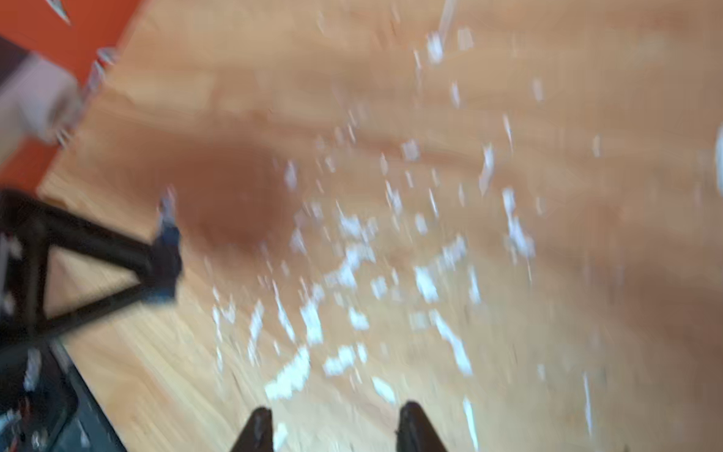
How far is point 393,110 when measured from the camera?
0.291m

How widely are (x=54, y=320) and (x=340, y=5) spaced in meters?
0.317

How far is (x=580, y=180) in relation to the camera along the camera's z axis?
0.708 feet

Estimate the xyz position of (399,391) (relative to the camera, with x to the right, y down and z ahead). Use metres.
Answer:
(0.019, 0.081, 0.228)

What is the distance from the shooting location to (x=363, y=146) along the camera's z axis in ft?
0.968

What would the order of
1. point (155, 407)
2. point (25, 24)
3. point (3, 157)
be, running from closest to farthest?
point (3, 157) < point (155, 407) < point (25, 24)

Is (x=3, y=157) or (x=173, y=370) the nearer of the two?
(x=3, y=157)

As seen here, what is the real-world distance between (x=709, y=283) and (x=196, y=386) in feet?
0.988

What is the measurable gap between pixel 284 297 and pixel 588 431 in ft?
0.603

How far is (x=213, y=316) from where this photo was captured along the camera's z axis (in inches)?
12.45

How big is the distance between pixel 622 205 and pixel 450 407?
4.84 inches

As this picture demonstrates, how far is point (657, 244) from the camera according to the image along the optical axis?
0.631ft

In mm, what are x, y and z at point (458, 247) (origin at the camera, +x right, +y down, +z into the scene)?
(53, 10, 237)

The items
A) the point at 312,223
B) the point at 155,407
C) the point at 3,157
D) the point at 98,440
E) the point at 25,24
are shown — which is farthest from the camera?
the point at 25,24

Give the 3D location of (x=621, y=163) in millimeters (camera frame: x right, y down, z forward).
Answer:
(127, -30, 209)

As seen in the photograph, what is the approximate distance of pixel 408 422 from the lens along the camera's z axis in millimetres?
91

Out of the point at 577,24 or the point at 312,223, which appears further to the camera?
the point at 312,223

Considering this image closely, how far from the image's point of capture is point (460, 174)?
0.250 m

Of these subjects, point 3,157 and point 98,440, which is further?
point 98,440

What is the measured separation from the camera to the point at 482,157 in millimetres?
246

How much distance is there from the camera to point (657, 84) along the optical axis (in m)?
0.211

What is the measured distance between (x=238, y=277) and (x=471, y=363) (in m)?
0.181

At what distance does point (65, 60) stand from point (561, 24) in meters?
0.704
